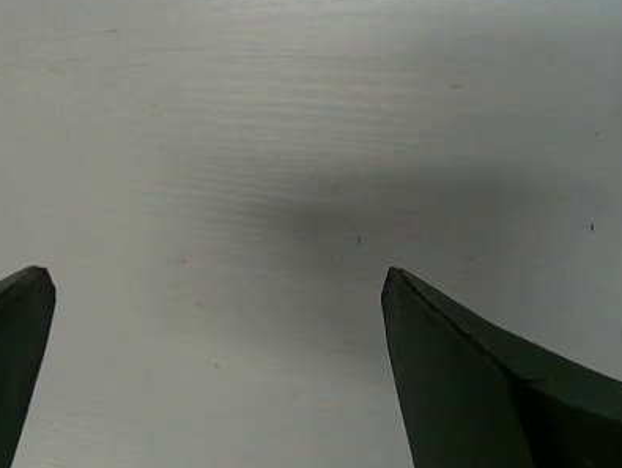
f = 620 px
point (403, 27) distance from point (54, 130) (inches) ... 6
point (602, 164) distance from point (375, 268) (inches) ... 3
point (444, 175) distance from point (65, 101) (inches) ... 6
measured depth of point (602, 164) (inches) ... 9
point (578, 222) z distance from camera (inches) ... 9
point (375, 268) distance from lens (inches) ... 10
